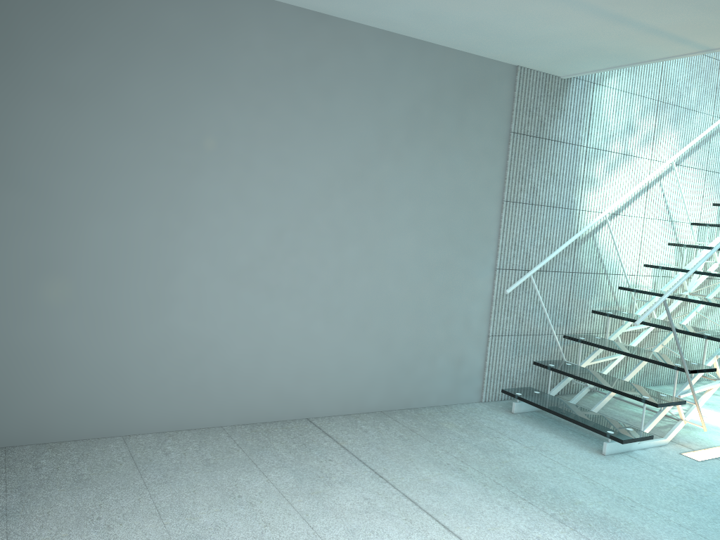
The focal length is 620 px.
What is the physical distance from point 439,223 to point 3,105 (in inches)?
84.4

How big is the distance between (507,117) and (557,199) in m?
0.65

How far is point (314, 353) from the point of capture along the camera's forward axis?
3.15m

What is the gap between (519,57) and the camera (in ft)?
11.3

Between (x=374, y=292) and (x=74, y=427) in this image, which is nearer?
(x=74, y=427)

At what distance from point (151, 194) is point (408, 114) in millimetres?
1389

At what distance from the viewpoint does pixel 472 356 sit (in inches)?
145

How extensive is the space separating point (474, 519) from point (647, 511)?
751mm

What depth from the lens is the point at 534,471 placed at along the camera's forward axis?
109 inches

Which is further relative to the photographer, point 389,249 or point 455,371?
point 455,371

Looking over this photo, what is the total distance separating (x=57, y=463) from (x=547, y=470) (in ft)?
6.71

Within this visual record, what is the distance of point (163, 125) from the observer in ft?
8.79

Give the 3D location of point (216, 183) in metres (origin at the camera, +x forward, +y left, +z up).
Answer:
(2.82, 0.65, 0.29)

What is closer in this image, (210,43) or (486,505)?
(486,505)

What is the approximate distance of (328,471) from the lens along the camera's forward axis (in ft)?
8.38

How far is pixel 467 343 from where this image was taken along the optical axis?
12.0 ft

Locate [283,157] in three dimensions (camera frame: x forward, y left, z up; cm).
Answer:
(297, 36, 43)

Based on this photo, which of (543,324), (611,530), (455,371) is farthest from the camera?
(543,324)

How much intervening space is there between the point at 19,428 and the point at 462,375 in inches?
89.9

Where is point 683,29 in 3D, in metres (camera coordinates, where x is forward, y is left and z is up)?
(2.74, -1.42, 0.97)

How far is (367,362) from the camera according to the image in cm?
332

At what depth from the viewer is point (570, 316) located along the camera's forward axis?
406 centimetres

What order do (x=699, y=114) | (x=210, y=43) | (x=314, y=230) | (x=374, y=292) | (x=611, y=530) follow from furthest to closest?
(x=699, y=114)
(x=374, y=292)
(x=314, y=230)
(x=210, y=43)
(x=611, y=530)
